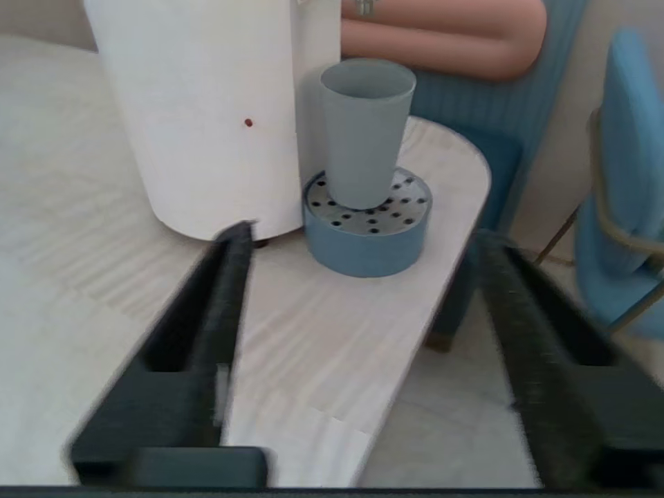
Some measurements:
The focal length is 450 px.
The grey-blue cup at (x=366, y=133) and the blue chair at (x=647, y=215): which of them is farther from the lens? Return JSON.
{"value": "blue chair"}
